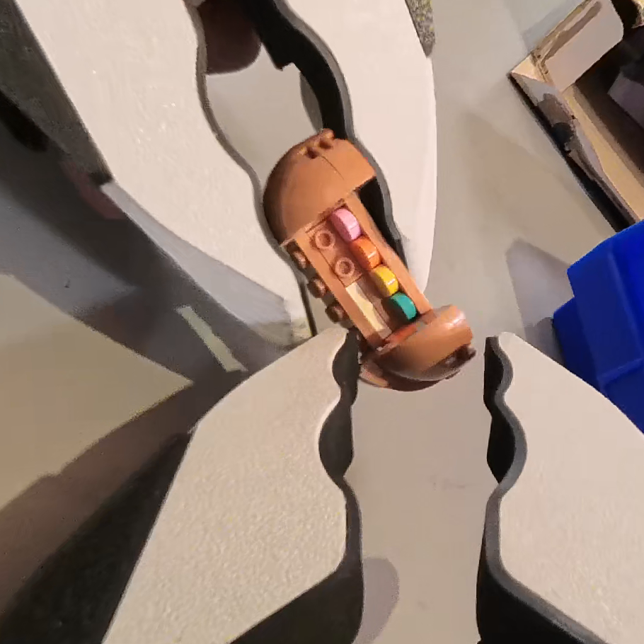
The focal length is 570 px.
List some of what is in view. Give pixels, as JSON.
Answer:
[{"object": "open cardboard box", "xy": [590, 64]}]

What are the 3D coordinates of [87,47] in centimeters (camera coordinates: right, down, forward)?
(-3.9, -4.7, 11.5)

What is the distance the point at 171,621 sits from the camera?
0.07m

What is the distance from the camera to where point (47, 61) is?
114mm

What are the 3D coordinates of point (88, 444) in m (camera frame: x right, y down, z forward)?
(-0.053, 0.031, 0.147)

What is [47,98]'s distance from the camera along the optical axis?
0.12 m

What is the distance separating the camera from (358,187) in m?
0.13

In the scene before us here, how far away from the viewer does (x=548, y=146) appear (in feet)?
1.32

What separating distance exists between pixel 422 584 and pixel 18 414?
12.3cm

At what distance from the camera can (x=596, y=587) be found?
0.06 m

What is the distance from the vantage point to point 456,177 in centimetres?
30.6

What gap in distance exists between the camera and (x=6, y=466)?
0.450 feet
